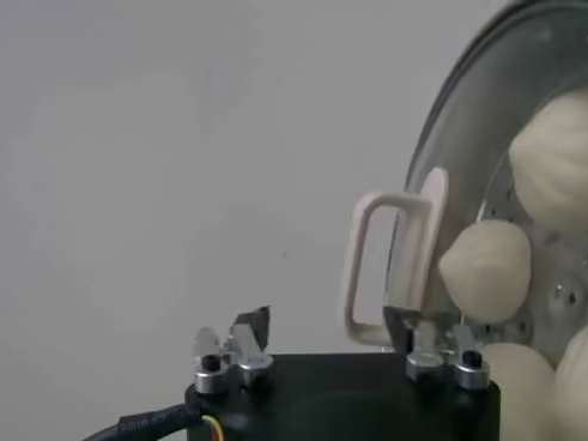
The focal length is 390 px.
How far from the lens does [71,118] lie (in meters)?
0.532

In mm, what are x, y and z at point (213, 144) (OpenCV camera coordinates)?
(-106, -100, 525)

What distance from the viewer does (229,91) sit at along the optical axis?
0.513 meters

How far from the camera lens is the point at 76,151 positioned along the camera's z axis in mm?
539

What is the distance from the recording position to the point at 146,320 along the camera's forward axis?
57.3 cm

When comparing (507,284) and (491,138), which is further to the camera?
(491,138)

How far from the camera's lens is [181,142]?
52.7 centimetres

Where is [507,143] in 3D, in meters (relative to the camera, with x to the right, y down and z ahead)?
(0.152, -0.055, 0.274)

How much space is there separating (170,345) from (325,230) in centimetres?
28.2

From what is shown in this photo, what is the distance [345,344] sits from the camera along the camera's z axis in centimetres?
56.2

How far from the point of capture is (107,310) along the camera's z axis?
1.883ft

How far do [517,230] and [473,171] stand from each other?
0.055 meters

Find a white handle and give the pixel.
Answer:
(383, 270)

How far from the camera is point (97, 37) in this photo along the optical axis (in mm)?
513

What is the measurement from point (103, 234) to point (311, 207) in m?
0.292

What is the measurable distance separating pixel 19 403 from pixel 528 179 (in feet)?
2.411

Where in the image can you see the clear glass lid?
[485,84]

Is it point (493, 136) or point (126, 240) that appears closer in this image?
point (493, 136)
